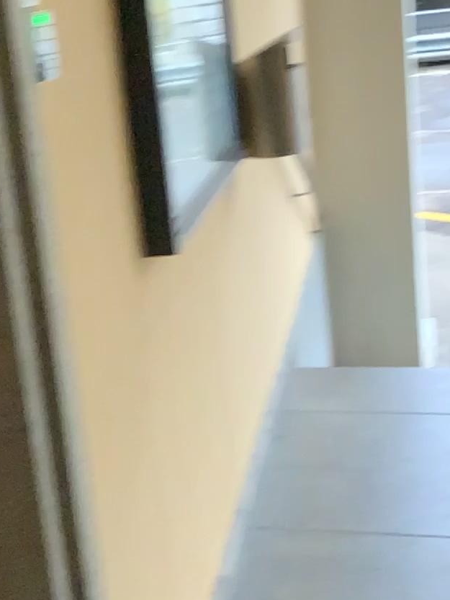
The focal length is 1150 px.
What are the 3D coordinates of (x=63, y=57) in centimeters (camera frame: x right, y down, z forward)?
(-22, -33, 155)

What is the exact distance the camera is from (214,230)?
253 centimetres

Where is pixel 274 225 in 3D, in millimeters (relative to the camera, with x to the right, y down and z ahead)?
(140, -214, 3314)

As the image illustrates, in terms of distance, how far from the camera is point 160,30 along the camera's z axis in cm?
191

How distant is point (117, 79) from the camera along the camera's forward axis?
5.87 feet

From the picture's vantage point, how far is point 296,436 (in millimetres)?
3363

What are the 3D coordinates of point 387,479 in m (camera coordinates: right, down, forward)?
(0.42, 0.47, 3.07)

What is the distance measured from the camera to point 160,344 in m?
2.00

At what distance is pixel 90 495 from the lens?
1394 mm

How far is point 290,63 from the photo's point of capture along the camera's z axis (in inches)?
119

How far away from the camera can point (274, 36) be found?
2.97m

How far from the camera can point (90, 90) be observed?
1643mm
